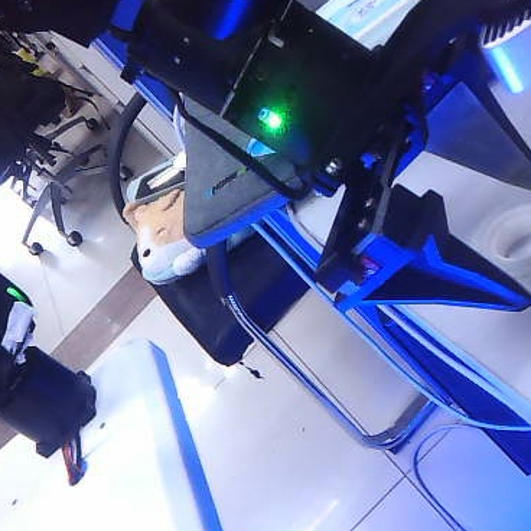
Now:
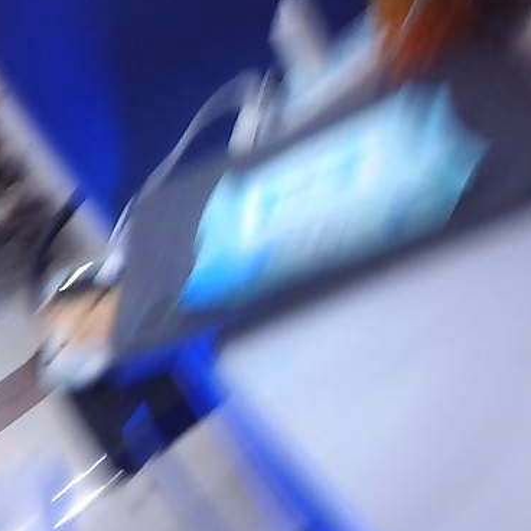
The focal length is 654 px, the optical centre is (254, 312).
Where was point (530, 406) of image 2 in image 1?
out of view
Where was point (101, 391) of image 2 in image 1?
[193, 289]
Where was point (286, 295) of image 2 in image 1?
hidden
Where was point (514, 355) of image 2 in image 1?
out of view
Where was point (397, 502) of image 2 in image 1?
[500, 335]
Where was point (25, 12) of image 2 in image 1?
out of view
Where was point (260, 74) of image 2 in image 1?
out of view
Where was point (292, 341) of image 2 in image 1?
hidden
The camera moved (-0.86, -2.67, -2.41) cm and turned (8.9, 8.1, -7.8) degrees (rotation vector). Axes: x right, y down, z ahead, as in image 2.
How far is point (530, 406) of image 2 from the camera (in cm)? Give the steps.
Match in image 1: out of view, so can't triangulate
Estimated depth ≈ 35.5 cm
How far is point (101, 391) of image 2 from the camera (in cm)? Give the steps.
Match in image 1: (193, 289)
Lens distortion: small
Without the rotation = (193, 289) rotated by (-8.9, -8.1, 7.8) degrees = (94, 377)
Parallax in y = 377 − 391 = -14 px
Pixels from centre = 377 − 312 = 65 px
Depth = (focal length × move down − pixels from centre × move ahead) ÷ parallax = (654 × (-2.67) − 65 × (-2.41)) ÷ (-14) = (-1746.18 − (-156.65)) ÷ (-14) = -1589.53 ÷ (-14) = 113.5 cm
